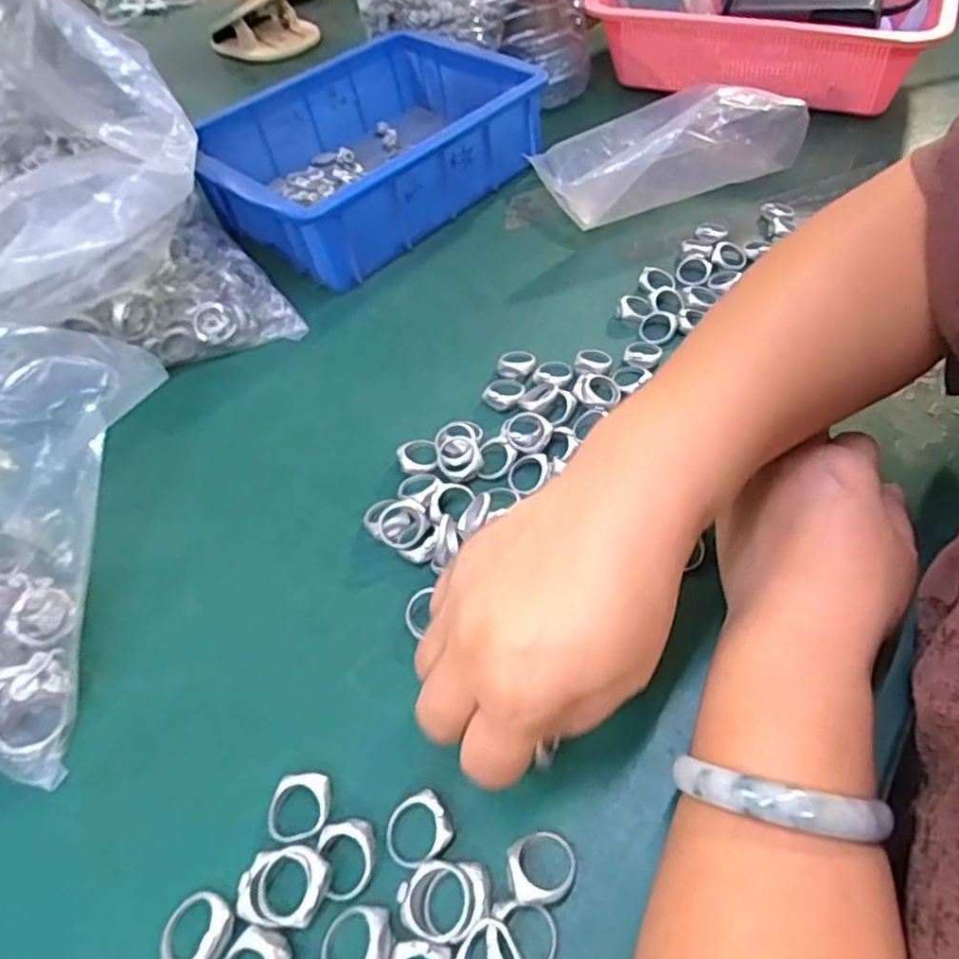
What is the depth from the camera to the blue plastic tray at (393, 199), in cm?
53.1
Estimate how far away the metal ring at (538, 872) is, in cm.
23.9
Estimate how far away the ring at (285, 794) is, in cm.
25.7
